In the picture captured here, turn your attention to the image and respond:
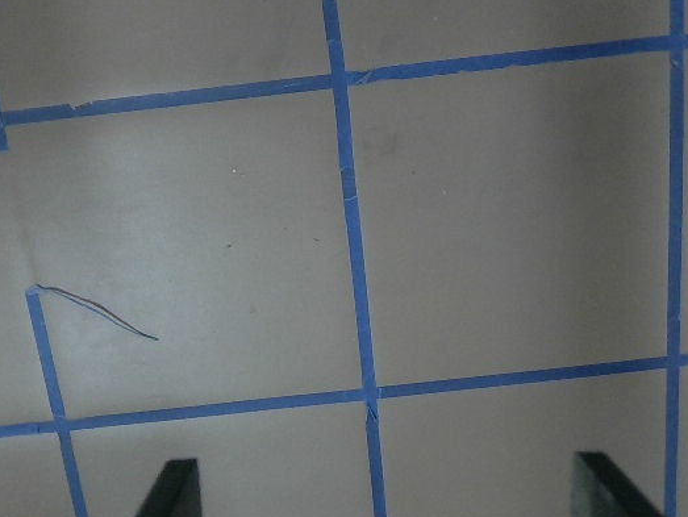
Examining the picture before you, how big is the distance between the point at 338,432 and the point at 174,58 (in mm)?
309

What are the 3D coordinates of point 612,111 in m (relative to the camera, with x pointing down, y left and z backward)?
(-0.106, -0.192, -0.439)

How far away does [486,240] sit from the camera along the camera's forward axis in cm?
45.9

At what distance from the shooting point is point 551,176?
1.473 feet

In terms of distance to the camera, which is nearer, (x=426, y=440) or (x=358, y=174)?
(x=358, y=174)

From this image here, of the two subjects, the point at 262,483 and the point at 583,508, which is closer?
the point at 583,508

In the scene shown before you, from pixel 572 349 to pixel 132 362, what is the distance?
0.343 metres

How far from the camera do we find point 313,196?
0.448 meters

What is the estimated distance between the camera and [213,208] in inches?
17.66

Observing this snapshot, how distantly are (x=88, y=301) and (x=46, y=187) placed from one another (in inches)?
3.55

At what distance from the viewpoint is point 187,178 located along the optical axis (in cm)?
44.3

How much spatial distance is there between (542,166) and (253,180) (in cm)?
21.1

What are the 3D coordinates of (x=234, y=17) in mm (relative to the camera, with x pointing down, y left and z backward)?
(-166, 75, -418)

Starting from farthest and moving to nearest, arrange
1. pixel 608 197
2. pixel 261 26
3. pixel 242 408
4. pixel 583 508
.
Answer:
pixel 242 408, pixel 608 197, pixel 261 26, pixel 583 508

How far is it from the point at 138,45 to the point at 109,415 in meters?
0.283

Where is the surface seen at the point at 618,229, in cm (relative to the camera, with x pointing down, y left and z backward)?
(-2.2, -20.5, -45.9)

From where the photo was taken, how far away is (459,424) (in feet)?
1.621

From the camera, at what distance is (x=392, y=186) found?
44.8 cm

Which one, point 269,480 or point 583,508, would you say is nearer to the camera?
point 583,508

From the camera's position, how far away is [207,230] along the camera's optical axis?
1.484 feet

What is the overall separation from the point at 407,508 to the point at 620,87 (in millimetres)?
367

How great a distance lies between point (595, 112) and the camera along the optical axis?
0.439 m

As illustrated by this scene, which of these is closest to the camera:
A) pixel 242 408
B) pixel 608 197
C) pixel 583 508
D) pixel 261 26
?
pixel 583 508
